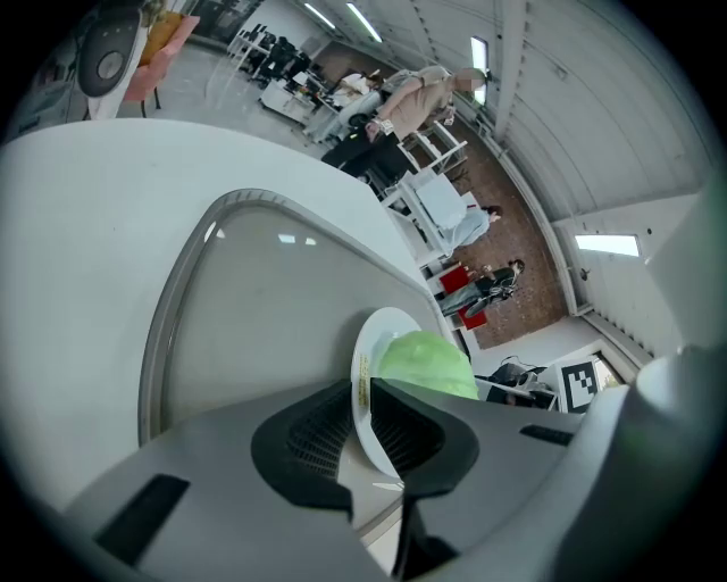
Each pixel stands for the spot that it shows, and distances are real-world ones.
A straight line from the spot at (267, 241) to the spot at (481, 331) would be 4103 millimetres long.
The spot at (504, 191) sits 2427 millimetres from the camera.
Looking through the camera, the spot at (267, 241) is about 105 millimetres away.
